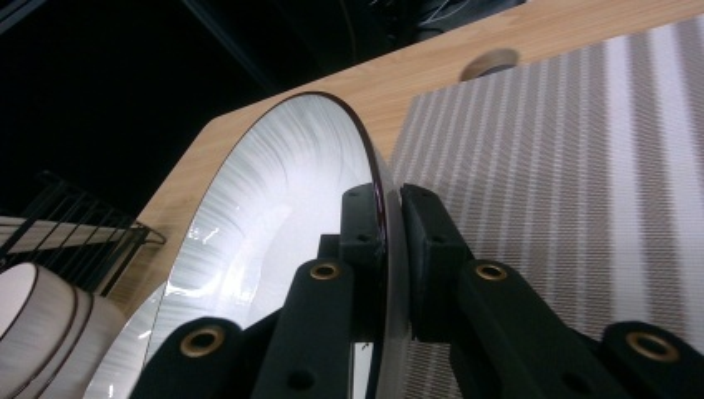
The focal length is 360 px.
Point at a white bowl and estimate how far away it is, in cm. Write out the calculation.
Location: (37, 296)
Endpoints: (39, 266), (39, 373)
Size in the image = 373 - 266 = 107 px
Physical size ~ 8.1 cm
Distance from the camera = focal length * physical size / size in the image = 360 * 8.1 / 107 = 27.3 cm
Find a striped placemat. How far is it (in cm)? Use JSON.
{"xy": [553, 147], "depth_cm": 21.8}
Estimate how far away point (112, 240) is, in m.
0.434
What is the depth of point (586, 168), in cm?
19.8
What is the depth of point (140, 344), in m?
0.304
